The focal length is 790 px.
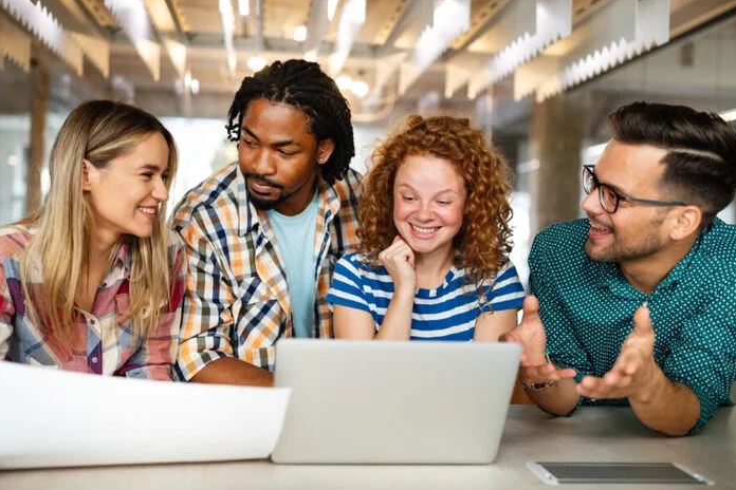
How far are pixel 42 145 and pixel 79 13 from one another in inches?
60.7

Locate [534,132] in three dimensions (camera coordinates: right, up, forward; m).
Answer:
(1.27, 0.86, 6.07)

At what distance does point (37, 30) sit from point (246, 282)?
8.36 ft

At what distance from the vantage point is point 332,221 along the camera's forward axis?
8.28 feet

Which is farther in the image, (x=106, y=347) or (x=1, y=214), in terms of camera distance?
(x=1, y=214)

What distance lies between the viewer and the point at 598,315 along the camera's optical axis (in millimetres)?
2005

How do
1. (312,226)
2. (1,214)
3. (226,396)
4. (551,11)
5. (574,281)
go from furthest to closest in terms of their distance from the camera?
(1,214)
(551,11)
(312,226)
(574,281)
(226,396)

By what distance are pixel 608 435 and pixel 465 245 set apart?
0.70 m

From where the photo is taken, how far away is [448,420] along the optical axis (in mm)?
1278

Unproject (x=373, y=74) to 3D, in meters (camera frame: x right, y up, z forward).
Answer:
(0.04, 1.27, 5.91)

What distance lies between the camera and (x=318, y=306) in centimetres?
242

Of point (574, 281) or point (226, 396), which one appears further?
point (574, 281)

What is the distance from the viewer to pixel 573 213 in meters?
5.90

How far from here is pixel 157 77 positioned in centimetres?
576

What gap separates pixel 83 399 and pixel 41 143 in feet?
17.4

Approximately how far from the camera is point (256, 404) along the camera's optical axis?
121 cm

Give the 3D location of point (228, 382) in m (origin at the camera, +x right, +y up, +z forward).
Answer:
(-0.36, -0.35, 2.03)

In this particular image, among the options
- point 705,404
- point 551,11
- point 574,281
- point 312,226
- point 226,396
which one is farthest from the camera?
point 551,11

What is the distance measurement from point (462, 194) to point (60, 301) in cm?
102

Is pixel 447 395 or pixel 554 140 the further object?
pixel 554 140

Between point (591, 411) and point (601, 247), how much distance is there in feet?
1.31

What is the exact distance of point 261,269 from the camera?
7.57 ft

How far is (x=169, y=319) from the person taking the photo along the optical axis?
1966mm
